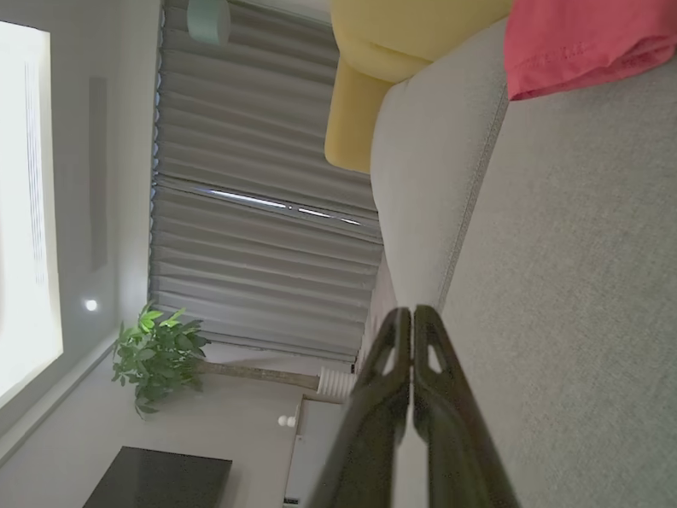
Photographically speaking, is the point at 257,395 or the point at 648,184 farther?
the point at 257,395

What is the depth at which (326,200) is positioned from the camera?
382.8 centimetres

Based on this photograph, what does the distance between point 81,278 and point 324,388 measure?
210.3cm

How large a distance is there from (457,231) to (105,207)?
3791 mm

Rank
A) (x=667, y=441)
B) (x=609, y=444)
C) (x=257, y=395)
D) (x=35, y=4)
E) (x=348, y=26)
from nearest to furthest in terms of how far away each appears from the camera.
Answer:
(x=667, y=441), (x=609, y=444), (x=348, y=26), (x=35, y=4), (x=257, y=395)

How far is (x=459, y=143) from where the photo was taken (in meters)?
0.588

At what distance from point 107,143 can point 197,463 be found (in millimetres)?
2495

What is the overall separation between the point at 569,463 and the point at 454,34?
0.954m

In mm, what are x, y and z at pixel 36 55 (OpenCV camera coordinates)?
(-1730, -1139, 2745)

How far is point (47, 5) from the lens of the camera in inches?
106.11

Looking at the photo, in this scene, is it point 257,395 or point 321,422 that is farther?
point 257,395

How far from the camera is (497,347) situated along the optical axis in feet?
0.850

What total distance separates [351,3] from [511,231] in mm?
945

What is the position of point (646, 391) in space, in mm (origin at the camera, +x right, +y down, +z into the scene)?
(115, 51, 137)

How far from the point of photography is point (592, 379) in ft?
0.542

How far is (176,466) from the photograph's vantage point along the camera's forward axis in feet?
9.081

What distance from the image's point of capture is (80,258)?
356.5cm

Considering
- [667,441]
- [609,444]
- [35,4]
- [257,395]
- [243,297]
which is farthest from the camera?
[243,297]

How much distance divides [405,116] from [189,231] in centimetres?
314.1

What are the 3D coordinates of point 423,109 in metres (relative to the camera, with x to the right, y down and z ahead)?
(0.188, -0.317, 0.930)

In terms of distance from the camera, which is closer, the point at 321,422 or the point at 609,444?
the point at 609,444

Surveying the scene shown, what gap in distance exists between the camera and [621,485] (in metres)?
0.138

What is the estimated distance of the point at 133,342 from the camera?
11.314ft
